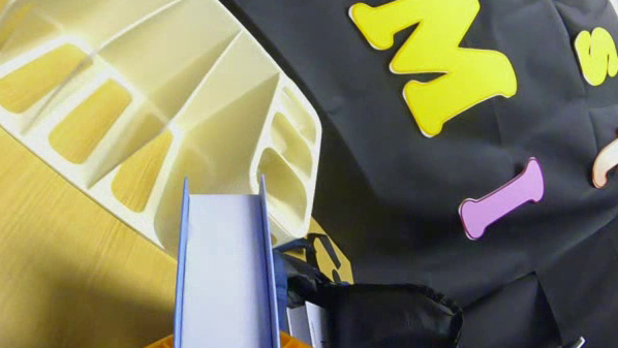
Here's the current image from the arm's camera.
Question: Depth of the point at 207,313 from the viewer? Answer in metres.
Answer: 0.107 metres

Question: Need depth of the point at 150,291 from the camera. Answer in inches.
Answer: 10.0 inches

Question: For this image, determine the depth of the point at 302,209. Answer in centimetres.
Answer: 30.9 centimetres

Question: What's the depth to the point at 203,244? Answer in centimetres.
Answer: 12.9 centimetres

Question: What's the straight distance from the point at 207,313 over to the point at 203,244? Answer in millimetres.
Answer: 34 millimetres

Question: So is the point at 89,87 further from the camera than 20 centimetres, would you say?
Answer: Yes

